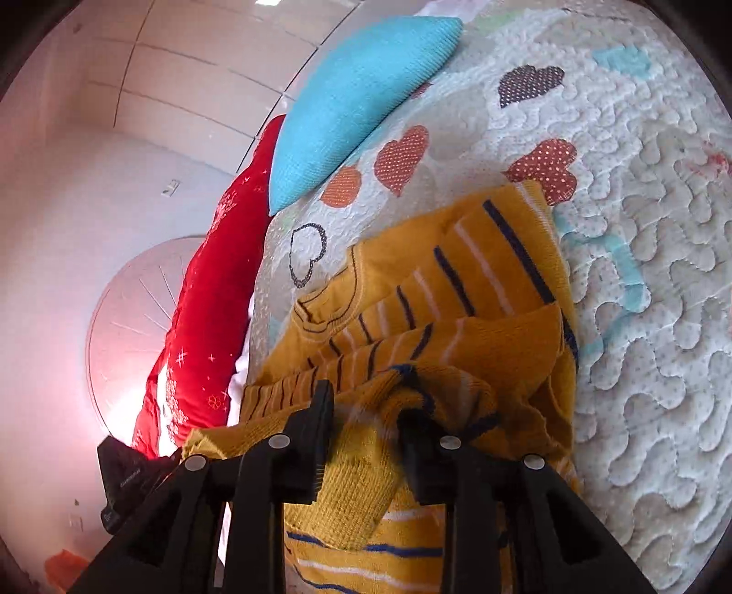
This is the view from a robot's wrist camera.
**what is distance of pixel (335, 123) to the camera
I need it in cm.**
approximately 33.7 centimeters

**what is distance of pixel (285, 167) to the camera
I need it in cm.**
approximately 40.4 centimeters

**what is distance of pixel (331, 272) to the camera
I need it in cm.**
approximately 34.9 centimeters

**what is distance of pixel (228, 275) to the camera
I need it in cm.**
approximately 61.6 centimeters

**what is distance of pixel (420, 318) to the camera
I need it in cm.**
approximately 17.6 centimeters

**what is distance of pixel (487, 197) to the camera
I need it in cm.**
approximately 14.0 centimeters

